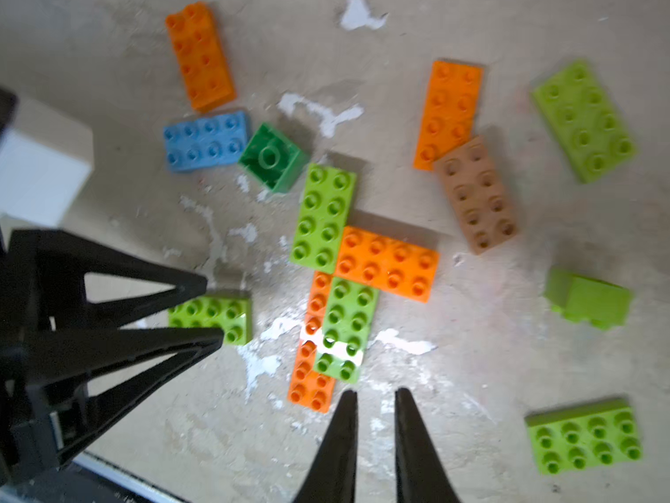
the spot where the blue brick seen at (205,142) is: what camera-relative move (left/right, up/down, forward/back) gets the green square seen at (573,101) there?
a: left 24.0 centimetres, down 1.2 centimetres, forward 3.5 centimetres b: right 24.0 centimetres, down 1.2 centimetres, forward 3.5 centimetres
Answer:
a
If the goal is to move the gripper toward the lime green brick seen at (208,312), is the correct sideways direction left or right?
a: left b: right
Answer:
a
